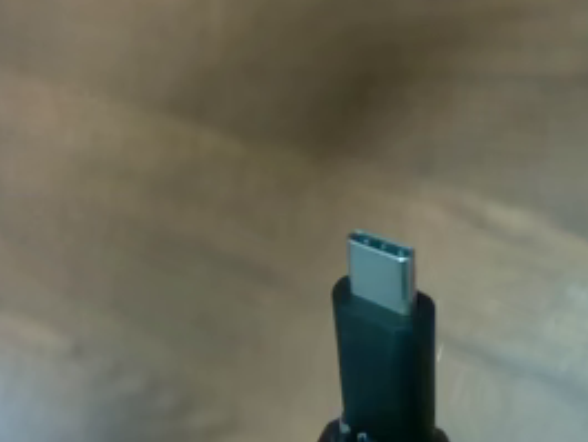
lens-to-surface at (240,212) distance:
45.4 centimeters.
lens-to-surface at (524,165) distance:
36.3 centimeters.
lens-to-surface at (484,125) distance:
37.9 centimeters.
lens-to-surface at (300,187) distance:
43.4 centimeters.
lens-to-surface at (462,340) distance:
36.6 centimeters.
